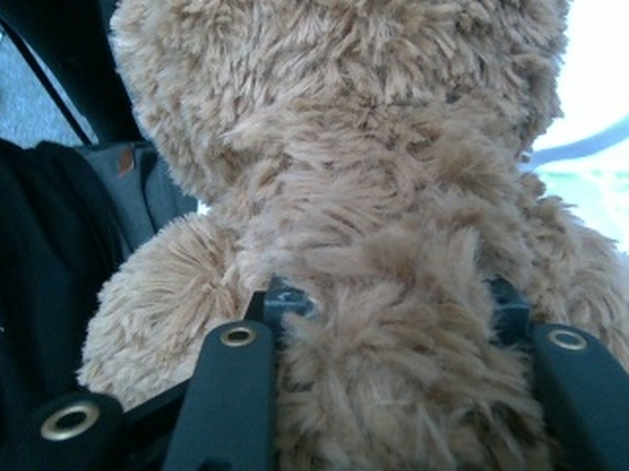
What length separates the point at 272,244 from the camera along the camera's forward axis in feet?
0.284

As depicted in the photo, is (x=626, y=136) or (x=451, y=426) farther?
(x=626, y=136)

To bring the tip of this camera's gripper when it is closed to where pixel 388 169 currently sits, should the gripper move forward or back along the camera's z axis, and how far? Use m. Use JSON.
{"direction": "back", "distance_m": 0.026}

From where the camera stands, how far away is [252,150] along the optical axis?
0.094 metres

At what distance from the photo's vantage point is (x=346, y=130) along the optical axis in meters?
0.089

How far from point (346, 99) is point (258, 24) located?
0.078 ft

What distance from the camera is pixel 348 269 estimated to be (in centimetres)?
7.8

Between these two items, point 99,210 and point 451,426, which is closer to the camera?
point 451,426

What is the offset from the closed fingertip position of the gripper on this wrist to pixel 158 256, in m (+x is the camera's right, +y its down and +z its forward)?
(-0.056, -0.003, 0.004)

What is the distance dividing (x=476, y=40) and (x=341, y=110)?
3.2 centimetres

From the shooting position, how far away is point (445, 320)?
72 mm

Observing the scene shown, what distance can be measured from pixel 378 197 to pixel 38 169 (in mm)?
390

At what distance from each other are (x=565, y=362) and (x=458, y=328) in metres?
0.017

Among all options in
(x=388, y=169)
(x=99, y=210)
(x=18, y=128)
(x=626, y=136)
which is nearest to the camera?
(x=388, y=169)

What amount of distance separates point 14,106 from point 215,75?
1.295m

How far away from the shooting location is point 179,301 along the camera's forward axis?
0.327 feet

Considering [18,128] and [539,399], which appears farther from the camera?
[18,128]

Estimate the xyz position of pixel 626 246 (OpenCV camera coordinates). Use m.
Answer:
(0.188, 0.007, 0.248)

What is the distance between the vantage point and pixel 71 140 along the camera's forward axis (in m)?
1.077

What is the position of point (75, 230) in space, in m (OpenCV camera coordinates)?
(-0.192, -0.004, 0.350)

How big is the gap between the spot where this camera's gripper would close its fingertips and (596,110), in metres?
0.256

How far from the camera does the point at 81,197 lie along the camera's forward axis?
37.9cm

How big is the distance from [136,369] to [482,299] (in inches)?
2.87

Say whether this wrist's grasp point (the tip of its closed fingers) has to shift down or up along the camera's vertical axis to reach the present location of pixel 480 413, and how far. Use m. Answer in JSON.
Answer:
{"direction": "down", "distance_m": 0.019}

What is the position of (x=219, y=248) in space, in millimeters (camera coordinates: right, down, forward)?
(-24, 3, 110)

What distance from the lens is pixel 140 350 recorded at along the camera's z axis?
0.095 meters

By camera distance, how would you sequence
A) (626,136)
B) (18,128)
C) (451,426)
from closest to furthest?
(451,426), (626,136), (18,128)
